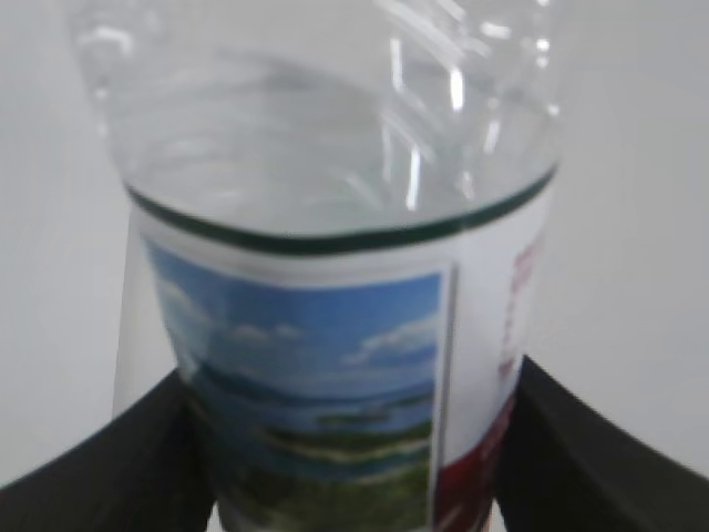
From where the camera sits, does the surface at <636, 333> lie nearer than the surface at <111, 336>? Reply YES or NO.
YES.
From where the camera sits, does the surface at <115, 216> lie nearer than the surface at <603, 192>? Reply YES or NO.
NO.
how far away is the surface at <31, 341> from the camera in this shot
Roughly is fine. Tell me briefly.
Approximately 34 cm.
Camera distance of the surface at <643, 31>? Roughly is fine. Tell me briefly.
It's 36 cm away.
Is it more than 47 cm from the camera to the surface at <661, 52>? Reply YES or NO.
NO.
what is distance between the surface at <111, 336> and the surface at <31, 341>
Roughly is fine. Tell me briefly.
Roughly 8 cm.
Please determine how far apart the surface at <603, 192> and the surface at <115, 216> are. Roughly is fine. Tell me briefly.
That's roughly 37 cm.
